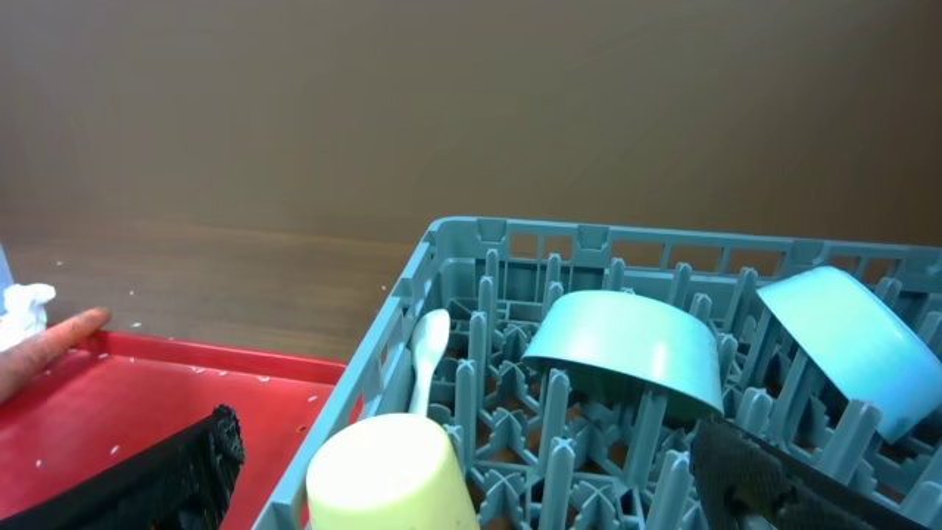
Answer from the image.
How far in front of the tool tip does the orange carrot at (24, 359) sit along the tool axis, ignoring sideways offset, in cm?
23
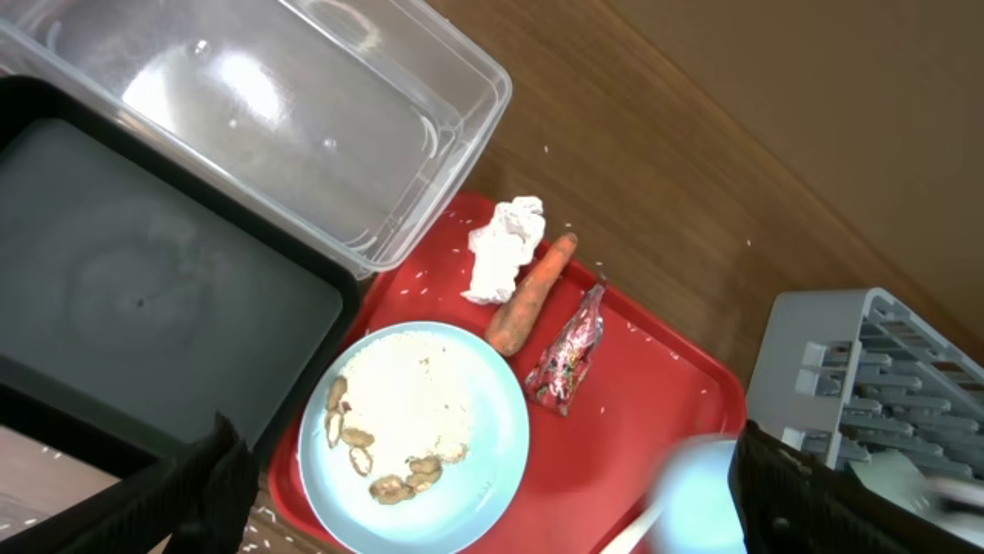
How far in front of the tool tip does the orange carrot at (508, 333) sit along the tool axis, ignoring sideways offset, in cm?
29
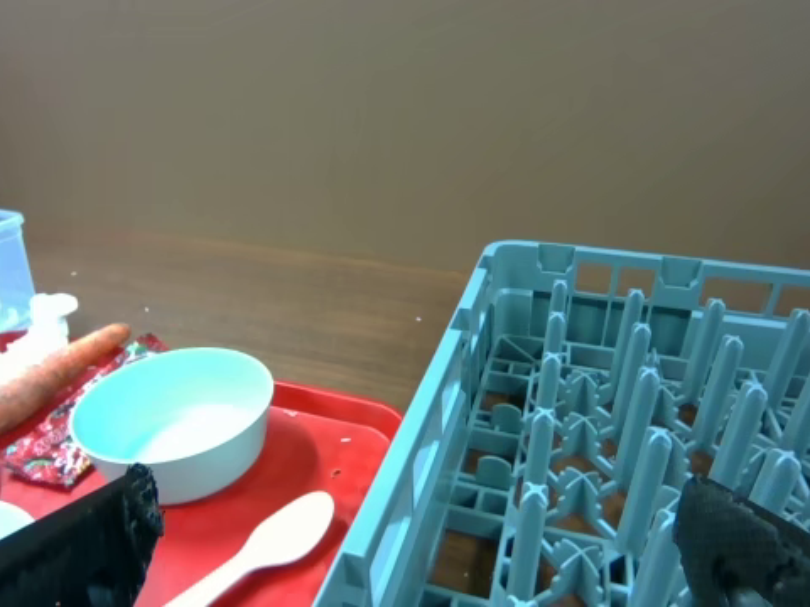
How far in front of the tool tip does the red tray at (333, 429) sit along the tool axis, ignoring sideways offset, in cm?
24
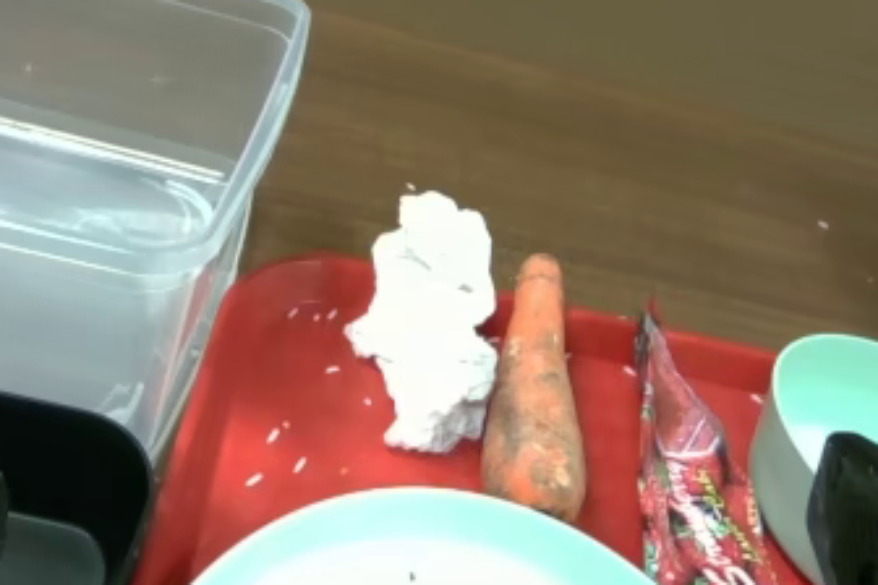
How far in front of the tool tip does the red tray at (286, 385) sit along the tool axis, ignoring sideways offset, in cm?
18
